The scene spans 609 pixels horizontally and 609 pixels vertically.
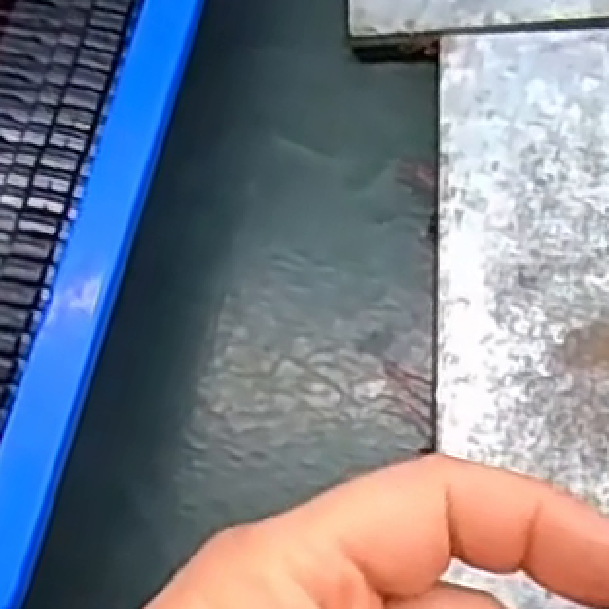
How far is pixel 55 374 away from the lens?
11.02 inches

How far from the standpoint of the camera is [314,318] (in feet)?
1.059

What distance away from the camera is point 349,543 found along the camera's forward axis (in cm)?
21.1

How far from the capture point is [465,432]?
0.949 ft

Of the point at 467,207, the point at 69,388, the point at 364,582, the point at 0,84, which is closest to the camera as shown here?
the point at 364,582

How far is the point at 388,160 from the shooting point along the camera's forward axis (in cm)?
33.7

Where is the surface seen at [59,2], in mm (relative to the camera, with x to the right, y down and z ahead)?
(-69, -86, 352)

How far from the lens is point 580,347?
29.2cm

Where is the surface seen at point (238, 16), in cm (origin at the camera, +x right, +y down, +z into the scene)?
(-1.9, -8.4, 36.0)

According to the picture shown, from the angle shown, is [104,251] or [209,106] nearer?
[104,251]

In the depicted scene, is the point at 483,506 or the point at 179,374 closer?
the point at 483,506

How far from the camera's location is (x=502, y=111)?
0.320 metres

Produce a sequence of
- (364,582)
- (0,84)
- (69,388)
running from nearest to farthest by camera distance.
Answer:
(364,582)
(69,388)
(0,84)

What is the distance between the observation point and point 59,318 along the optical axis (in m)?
0.284

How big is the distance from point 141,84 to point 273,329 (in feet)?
0.232

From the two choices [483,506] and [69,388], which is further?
[69,388]

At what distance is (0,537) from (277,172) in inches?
4.83

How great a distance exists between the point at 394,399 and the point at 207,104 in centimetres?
10.2

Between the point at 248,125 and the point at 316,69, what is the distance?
0.026 m

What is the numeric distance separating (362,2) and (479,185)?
73mm

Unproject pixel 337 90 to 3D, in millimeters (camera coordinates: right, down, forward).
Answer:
(9, -61, 347)

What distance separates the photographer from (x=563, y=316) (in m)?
0.296

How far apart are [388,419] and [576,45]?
0.367 ft
